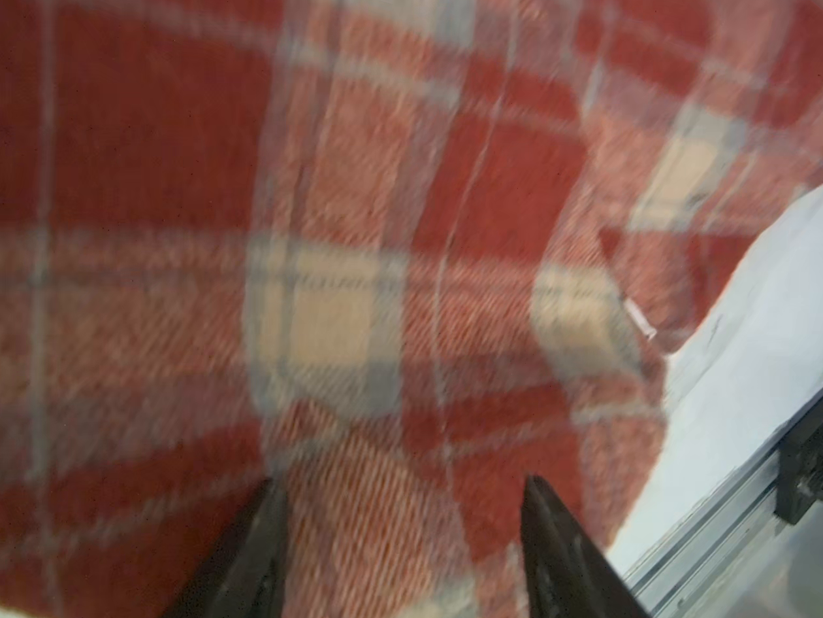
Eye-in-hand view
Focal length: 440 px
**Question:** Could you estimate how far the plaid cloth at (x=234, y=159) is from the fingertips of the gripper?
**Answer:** ~2.9 in

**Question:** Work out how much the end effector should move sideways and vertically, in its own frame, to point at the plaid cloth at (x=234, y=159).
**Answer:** left 1.2 in / up 2.4 in

